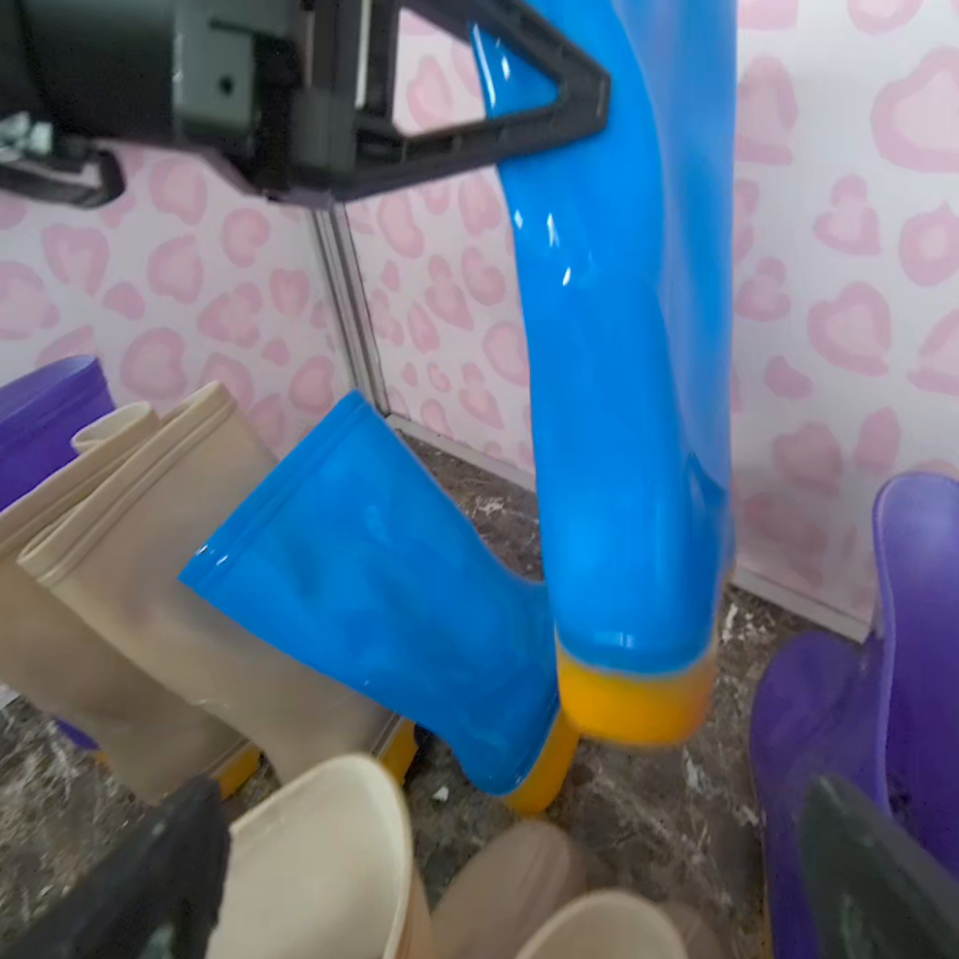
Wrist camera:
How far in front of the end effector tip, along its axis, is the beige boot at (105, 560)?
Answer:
Looks like 22.1 cm.
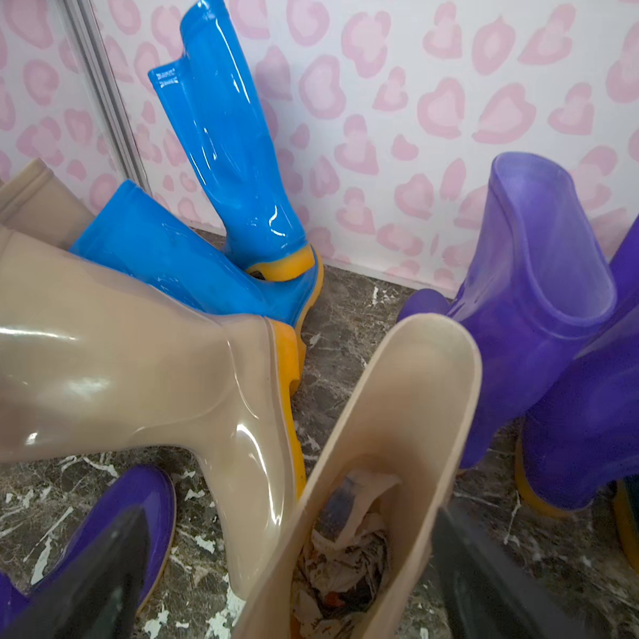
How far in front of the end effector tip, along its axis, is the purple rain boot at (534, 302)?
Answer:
Looks like 11.0 cm.
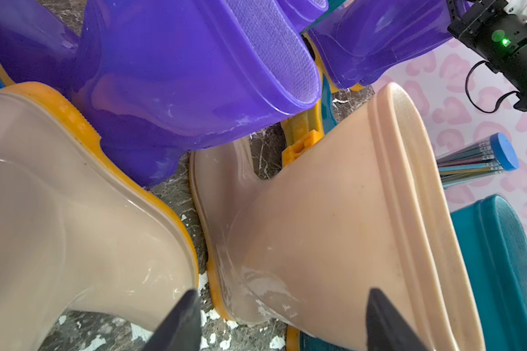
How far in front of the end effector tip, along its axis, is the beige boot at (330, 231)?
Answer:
Looks like 10.4 cm.
